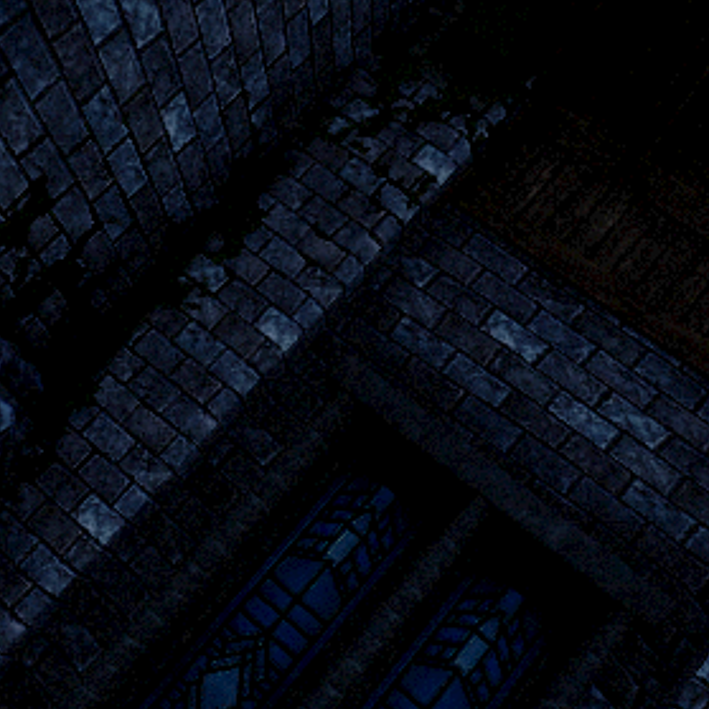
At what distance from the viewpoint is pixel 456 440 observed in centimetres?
469

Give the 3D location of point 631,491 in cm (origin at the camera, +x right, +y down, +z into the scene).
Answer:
(162, 82, 467)

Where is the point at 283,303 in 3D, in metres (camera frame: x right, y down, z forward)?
(-0.42, -0.28, 4.91)

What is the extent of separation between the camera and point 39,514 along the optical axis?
4424mm

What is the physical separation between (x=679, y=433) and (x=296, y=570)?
8.05 feet

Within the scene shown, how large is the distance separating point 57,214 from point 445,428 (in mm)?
2396

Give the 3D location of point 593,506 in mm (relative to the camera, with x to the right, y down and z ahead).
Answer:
(1389, 902, 4640)

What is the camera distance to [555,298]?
5.20m

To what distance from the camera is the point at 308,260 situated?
198 inches

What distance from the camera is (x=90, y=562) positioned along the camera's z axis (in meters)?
4.38

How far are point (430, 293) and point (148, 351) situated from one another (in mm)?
1786

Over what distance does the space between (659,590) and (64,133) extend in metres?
3.84

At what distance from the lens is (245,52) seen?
15.5ft

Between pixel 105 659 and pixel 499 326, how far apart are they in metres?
3.02

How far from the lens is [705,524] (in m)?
4.58

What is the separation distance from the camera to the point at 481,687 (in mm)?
4579

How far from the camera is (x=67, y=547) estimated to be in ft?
14.2
